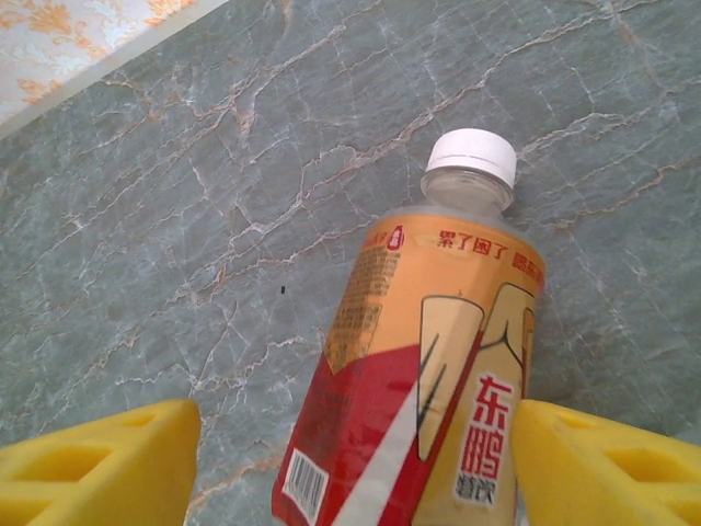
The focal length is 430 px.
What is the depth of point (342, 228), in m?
0.19
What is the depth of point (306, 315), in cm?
18.7
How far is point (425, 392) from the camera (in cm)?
9.9
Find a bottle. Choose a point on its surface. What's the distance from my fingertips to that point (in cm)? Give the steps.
Where the fingertips would meet: at (356, 420), depth: about 9.3 cm
Bottle: at (400, 441), depth: about 9.6 cm
Forward = object depth - fingertip depth = 9.6 - 9.3 = 0.3 cm
Right of the fingertips: about 1.0 cm
Down from the fingertips: about 0.5 cm
Straight-line distance = sqrt(forward^2 + right^2 + down^2) = sqrt(0.3^2 + 1.0^2 + 0.5^2) = 1.2 cm
